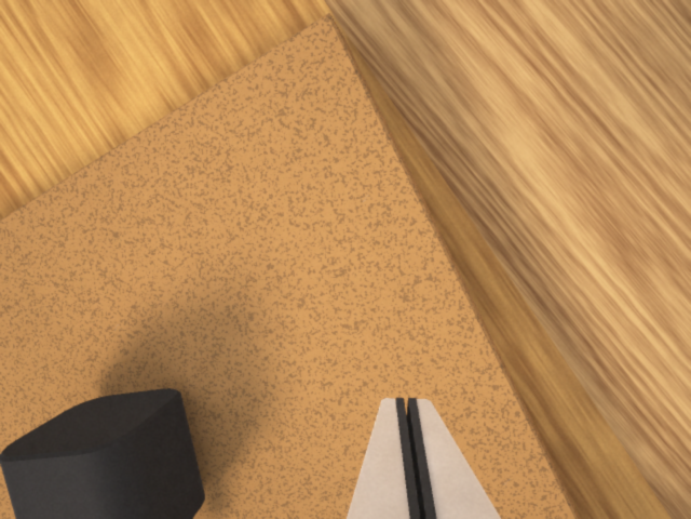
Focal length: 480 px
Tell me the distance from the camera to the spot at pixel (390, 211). ~0.145 m.
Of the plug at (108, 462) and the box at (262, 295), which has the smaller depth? The plug.
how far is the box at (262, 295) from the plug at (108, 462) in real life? ~0.062 m.
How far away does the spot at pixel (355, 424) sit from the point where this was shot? ~0.156 m.
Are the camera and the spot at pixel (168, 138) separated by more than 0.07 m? Yep.
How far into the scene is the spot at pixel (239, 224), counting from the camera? ~0.154 m.
